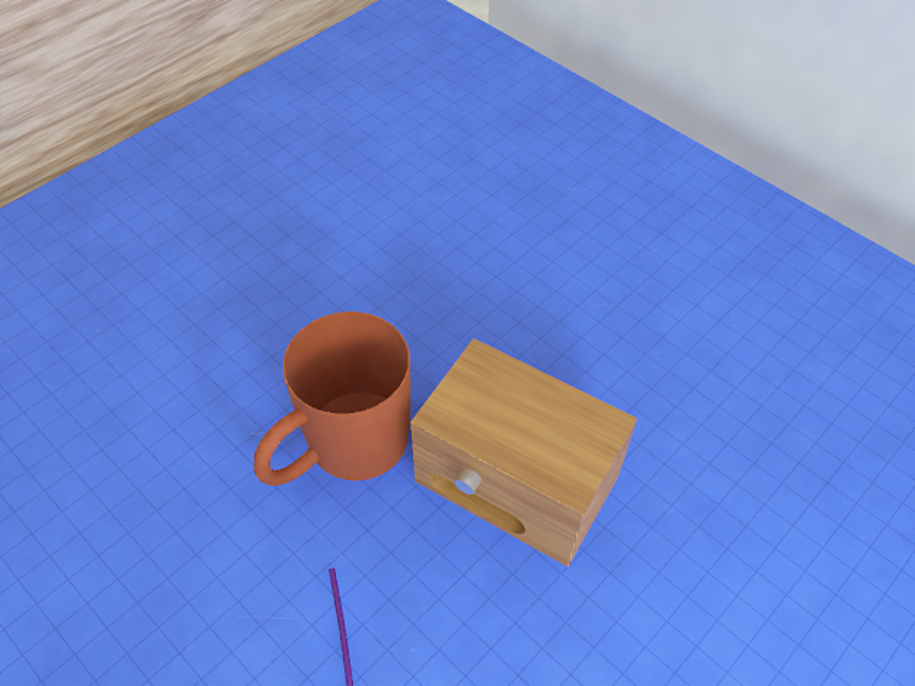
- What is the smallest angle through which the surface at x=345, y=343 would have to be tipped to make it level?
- 88 deg
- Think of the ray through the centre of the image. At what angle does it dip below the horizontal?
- 53 deg
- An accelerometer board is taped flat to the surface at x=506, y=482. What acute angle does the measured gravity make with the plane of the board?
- 1 deg
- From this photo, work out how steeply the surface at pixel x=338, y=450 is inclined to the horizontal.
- 87 deg
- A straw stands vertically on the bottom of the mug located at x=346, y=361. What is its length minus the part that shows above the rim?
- 3.4 in
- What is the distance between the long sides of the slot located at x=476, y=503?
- 0.9 in
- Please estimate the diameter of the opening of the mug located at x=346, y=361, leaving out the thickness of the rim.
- 3.0 in
